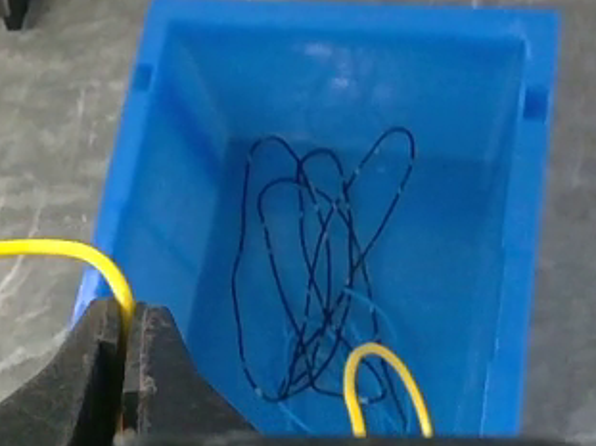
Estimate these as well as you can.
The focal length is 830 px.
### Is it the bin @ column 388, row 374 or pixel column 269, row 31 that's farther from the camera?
bin @ column 388, row 374

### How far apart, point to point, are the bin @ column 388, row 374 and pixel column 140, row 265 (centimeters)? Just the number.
12.5

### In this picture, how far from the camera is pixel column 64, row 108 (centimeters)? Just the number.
44.8

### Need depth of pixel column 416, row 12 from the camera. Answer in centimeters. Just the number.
31.1

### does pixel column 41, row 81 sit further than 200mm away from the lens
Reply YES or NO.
YES

